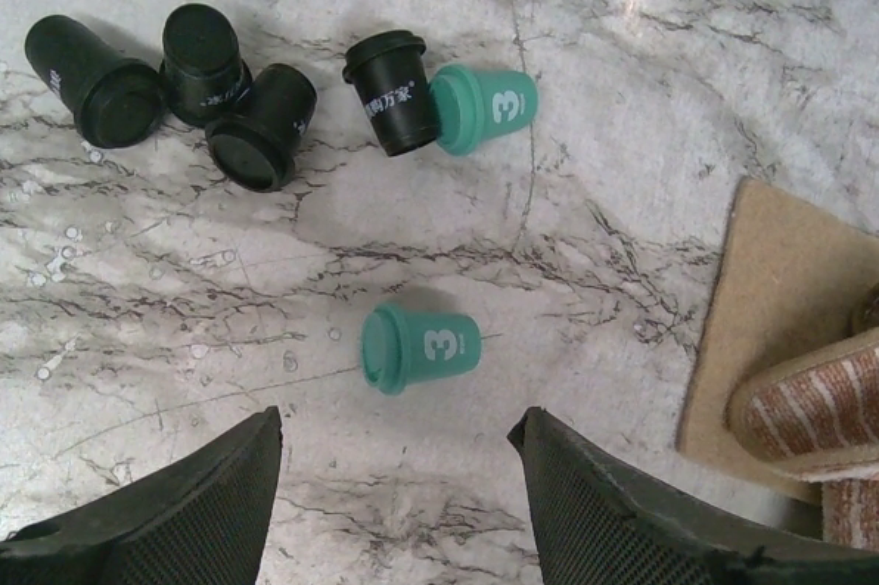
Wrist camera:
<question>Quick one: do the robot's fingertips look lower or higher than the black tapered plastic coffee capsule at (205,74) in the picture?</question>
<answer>lower</answer>
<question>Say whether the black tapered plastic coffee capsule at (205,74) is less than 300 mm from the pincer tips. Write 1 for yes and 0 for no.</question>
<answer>1</answer>
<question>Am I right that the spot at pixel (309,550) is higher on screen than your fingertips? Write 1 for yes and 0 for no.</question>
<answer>0</answer>
